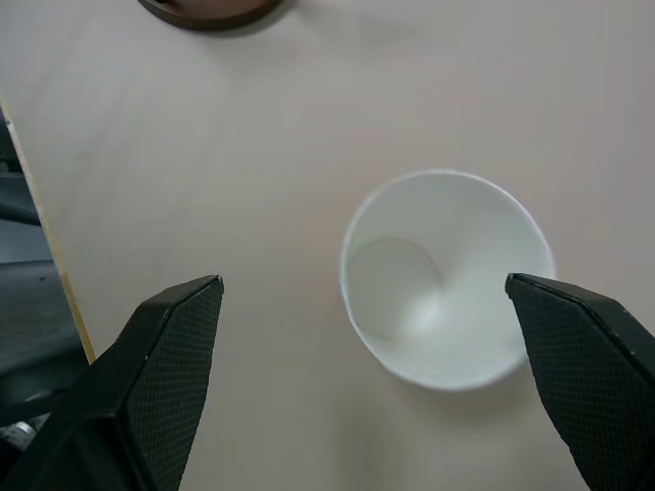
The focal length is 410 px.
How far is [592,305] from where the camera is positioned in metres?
0.07

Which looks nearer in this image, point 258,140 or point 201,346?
point 201,346

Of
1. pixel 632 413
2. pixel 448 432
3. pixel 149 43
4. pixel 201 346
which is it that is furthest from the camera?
pixel 149 43

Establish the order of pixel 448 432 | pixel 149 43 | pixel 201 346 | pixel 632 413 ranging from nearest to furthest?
pixel 632 413
pixel 201 346
pixel 448 432
pixel 149 43

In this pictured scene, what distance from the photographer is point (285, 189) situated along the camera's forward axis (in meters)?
0.22

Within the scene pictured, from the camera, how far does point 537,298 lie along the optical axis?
0.294 feet

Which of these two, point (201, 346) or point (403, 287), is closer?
point (201, 346)

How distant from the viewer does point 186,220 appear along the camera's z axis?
8.38 inches

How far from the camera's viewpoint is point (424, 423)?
19.1 cm

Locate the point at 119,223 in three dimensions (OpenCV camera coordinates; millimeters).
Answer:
(-106, -12, 210)

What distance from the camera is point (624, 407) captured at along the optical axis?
0.208 ft

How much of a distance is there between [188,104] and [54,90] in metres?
0.07

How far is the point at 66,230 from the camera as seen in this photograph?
0.680 ft

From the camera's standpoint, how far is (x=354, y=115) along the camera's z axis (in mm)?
231

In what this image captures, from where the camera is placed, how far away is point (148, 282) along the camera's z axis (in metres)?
0.21

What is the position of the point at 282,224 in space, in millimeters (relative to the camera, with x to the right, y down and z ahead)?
(-21, -11, 215)

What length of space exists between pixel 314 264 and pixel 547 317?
0.14 metres

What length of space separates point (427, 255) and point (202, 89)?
15.4cm

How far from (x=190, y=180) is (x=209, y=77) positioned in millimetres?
62

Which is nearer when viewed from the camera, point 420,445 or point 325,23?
point 420,445

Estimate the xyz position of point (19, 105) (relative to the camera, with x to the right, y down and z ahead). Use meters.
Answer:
(-0.164, -0.076, 0.217)

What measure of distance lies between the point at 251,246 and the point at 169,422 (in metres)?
0.15

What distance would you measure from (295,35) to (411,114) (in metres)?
0.08
